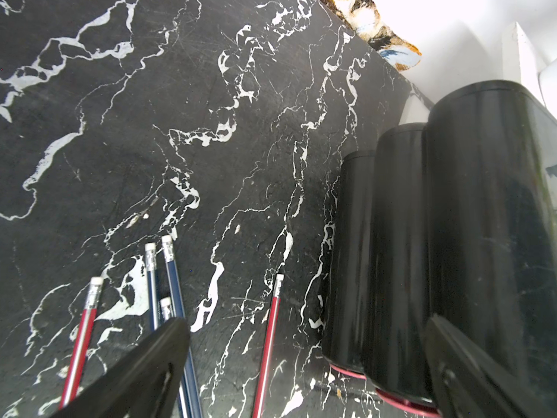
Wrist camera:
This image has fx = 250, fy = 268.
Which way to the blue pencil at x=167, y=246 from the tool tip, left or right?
left
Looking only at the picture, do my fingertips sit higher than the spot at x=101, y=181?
no
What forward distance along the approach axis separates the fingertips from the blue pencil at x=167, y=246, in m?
0.096
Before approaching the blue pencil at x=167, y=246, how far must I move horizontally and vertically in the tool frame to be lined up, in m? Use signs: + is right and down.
(-0.111, 0.039)
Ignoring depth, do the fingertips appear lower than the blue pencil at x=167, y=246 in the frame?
yes
